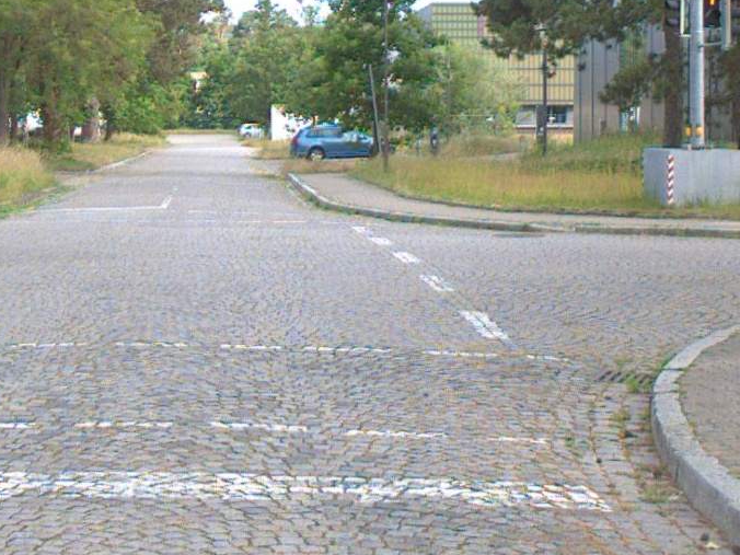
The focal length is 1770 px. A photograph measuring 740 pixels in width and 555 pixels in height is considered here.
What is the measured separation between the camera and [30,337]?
12.5 m

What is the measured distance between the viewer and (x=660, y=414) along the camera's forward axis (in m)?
9.95

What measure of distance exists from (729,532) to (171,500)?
2273mm

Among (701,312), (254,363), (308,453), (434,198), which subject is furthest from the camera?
(434,198)

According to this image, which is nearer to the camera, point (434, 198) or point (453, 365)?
point (453, 365)

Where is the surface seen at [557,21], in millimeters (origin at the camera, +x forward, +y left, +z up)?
(42317, -4476, 5850)

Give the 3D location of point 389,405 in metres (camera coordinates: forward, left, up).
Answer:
(9.92, -0.10, -0.67)

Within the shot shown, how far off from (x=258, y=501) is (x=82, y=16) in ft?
159

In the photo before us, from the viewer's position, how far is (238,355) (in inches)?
462

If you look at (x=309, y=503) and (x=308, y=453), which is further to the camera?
(x=308, y=453)

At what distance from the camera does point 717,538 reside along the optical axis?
710cm

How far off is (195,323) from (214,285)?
322 cm

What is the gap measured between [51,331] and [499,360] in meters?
3.25

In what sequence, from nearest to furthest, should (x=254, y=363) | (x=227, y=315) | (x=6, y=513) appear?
(x=6, y=513)
(x=254, y=363)
(x=227, y=315)

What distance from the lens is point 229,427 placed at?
901 centimetres

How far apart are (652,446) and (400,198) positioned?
25583mm

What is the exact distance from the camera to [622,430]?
9.57m

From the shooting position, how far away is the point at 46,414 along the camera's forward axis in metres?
9.38

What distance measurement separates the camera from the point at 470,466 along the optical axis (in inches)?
331

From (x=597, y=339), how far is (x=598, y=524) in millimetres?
6034

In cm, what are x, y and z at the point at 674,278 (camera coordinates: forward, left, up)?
(1785, -302, 0)

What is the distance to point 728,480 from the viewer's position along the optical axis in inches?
303

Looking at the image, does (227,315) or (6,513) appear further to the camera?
(227,315)
